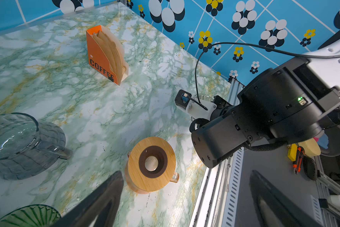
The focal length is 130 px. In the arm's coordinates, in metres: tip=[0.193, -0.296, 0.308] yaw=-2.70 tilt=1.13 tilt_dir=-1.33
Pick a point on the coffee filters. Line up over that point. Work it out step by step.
Coffee filters: pixel (112, 49)
Spot straight below the gripper: (138, 195)
Gap right in the picture ~ -0.151 m
Gap up in the picture ~ 0.334 m
Picture right, in the arm's axes = (cos(yaw), sin(yaw)) = (cos(-2.70), sin(-2.70)) = (-0.904, -0.427)
Picture up, in the arm's axes = (-sin(yaw), cos(yaw)) = (0.427, -0.904)
Move = gap right * picture right + gap up * picture up = -0.151 * (-0.904, -0.427) + 0.334 * (0.427, -0.904) = (0.279, -0.237) m
Goal = tip + move = (0.193, -0.296) + (0.279, -0.237) = (0.472, -0.533) m
Distance to move = sqrt(0.279**2 + (-0.237)**2) = 0.366 m
Lined up before moving (within 0.02 m)? 0.366 >= 0.02, so no
